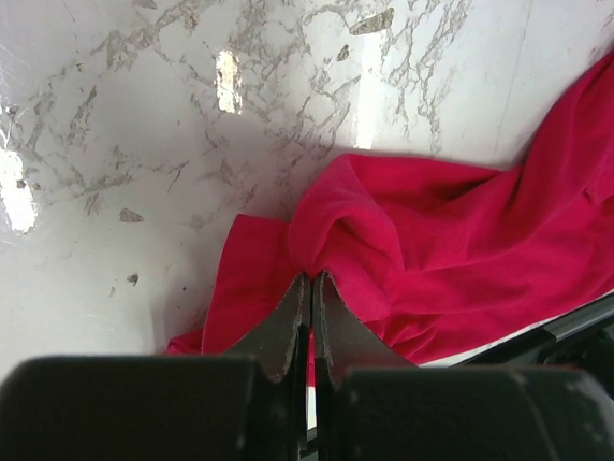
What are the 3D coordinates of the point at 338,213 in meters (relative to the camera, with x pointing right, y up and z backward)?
(0.013, 0.007, -0.174)

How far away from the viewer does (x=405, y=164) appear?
0.25 meters

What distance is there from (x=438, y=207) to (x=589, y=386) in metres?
0.25

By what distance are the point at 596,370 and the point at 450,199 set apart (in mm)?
393

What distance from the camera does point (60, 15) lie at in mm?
149

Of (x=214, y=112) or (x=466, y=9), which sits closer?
(x=214, y=112)

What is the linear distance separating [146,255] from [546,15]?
273 mm

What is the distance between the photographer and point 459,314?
0.35 meters

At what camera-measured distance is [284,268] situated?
19.9cm

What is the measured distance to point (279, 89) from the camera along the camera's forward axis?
19.8 centimetres

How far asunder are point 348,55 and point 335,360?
0.17 m

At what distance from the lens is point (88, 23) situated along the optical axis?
0.15m

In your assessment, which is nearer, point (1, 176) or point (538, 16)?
point (1, 176)

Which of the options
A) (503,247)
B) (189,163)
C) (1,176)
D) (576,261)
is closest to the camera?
(1,176)

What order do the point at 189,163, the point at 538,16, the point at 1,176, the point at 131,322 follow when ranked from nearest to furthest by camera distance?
the point at 1,176
the point at 189,163
the point at 131,322
the point at 538,16

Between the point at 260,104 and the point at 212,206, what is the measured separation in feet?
0.18

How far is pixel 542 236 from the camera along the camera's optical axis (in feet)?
1.18

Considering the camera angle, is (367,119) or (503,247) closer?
(367,119)

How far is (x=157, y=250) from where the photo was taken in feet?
0.68

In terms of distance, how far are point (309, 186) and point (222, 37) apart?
88mm

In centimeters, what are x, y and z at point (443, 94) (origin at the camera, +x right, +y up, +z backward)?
(8.1, 8.0, -24.4)

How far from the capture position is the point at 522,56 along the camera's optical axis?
26.0 cm

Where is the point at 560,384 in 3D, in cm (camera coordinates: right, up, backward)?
(2.0, -1.2, -3.2)
